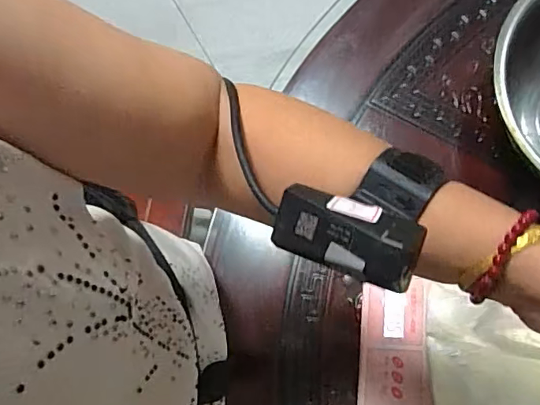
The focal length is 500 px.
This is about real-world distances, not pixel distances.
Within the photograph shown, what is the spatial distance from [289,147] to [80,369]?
0.143 m

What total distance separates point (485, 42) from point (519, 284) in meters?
0.473

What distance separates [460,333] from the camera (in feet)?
1.388

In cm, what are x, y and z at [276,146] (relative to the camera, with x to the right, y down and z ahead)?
(0.5, -2.8, 26.9)

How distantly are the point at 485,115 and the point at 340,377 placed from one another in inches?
13.86

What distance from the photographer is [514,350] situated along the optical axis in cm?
30.7

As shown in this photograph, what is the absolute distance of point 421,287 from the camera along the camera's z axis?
19.14 inches

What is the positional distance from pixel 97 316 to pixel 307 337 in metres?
0.337

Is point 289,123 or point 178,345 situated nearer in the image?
point 289,123

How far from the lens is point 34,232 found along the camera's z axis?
21.0 cm

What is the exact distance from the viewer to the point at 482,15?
61.2 centimetres

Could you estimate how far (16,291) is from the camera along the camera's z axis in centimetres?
19.4

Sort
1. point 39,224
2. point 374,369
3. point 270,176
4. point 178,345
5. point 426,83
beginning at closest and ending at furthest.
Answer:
point 39,224 < point 270,176 < point 178,345 < point 374,369 < point 426,83

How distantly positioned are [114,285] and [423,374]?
34.0cm

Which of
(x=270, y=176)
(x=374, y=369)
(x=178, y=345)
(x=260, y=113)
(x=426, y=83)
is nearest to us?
(x=270, y=176)

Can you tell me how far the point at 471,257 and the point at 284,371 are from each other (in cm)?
34.2

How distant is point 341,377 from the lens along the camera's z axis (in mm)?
510

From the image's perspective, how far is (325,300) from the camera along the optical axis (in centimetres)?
53.7

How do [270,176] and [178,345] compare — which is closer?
[270,176]

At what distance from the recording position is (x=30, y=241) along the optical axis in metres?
0.207

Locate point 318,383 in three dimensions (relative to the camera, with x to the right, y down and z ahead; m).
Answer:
(0.053, 0.193, 0.514)

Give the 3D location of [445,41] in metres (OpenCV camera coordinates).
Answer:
(0.219, -0.198, 0.607)

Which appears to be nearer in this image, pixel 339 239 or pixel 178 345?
pixel 339 239
